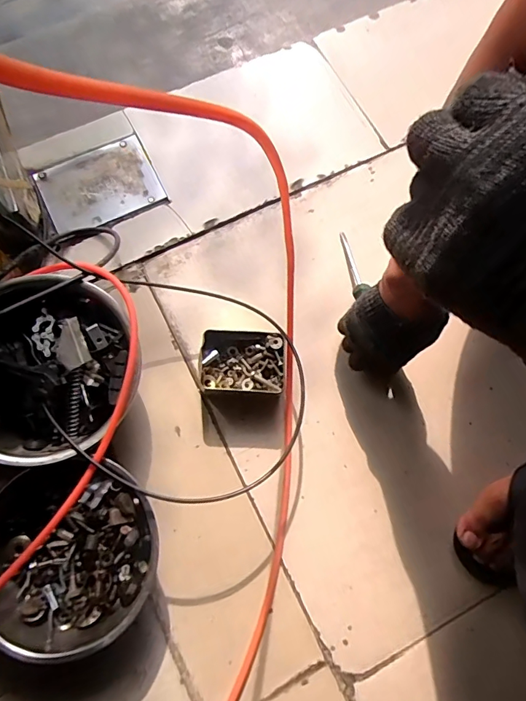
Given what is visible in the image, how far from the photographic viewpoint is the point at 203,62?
76.9 centimetres

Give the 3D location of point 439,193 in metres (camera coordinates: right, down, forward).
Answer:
(0.082, -0.074, 0.213)

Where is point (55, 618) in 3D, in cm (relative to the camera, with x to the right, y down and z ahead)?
(-23.7, 30.3, 51.0)

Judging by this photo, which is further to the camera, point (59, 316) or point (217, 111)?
point (59, 316)

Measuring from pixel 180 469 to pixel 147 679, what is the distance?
9.24 inches

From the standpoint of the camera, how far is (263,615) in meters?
0.560

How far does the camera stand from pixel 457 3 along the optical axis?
0.821 m

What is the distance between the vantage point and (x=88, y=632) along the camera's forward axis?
0.500 m

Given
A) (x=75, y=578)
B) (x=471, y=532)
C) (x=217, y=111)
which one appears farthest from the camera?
(x=471, y=532)

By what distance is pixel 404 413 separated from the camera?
0.635m

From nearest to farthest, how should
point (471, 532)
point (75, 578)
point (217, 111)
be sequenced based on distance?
point (217, 111) < point (75, 578) < point (471, 532)

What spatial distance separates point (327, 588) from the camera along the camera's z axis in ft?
1.878

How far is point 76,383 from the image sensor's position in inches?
21.48

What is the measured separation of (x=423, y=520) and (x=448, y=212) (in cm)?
49.3

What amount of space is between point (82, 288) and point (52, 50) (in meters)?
0.553

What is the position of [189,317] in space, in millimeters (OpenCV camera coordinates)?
(-106, -48, 637)

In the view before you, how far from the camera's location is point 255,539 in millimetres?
581

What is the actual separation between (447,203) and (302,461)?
0.453m

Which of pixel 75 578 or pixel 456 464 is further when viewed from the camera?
pixel 456 464

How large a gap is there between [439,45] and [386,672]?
3.326 ft

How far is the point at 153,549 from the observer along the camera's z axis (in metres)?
0.495

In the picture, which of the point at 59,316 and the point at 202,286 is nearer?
the point at 59,316

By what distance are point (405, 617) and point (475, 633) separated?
0.081 m
